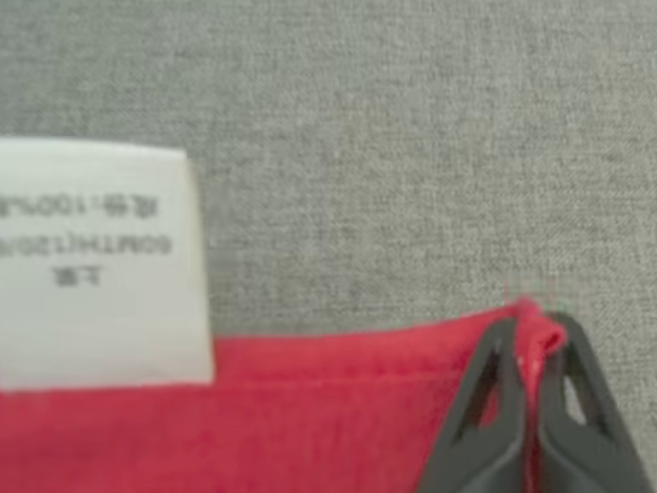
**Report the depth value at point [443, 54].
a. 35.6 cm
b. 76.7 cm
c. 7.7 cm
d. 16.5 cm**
d.

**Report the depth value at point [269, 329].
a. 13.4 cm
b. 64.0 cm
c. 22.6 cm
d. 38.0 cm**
a.

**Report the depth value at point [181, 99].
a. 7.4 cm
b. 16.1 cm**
b.

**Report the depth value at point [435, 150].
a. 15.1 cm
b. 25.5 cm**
a.

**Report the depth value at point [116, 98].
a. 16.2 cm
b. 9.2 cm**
a.

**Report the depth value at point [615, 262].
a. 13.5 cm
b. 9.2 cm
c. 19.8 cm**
a.

